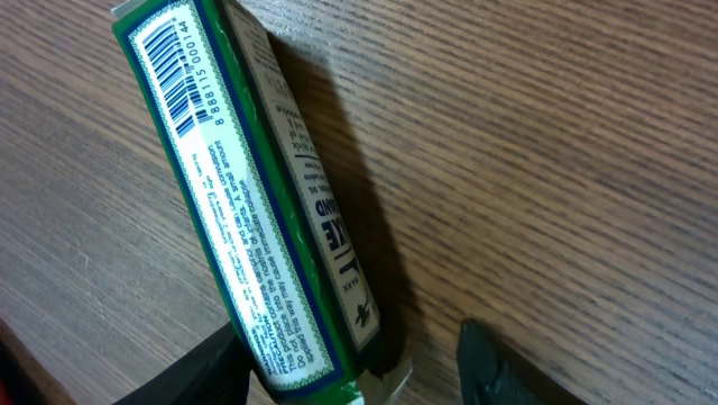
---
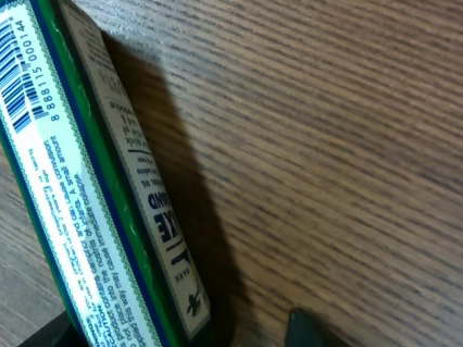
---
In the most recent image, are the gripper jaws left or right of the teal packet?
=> Right.
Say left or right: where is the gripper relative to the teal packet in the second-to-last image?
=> Right.
